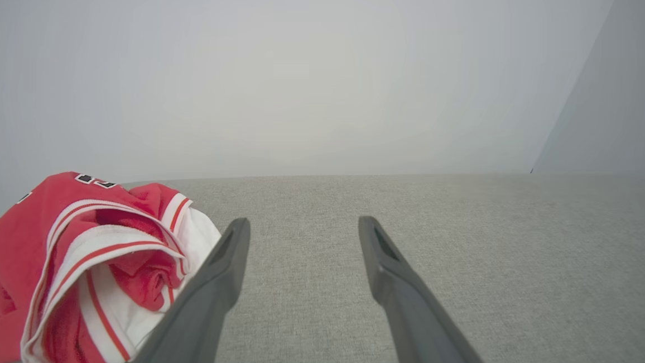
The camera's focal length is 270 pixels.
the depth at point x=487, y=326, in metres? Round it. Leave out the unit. 0.21
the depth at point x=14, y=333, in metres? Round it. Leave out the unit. 0.17
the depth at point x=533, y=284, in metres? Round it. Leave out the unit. 0.25
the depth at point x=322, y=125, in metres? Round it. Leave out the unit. 0.58
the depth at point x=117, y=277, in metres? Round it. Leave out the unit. 0.19
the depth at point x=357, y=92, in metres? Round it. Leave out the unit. 0.56
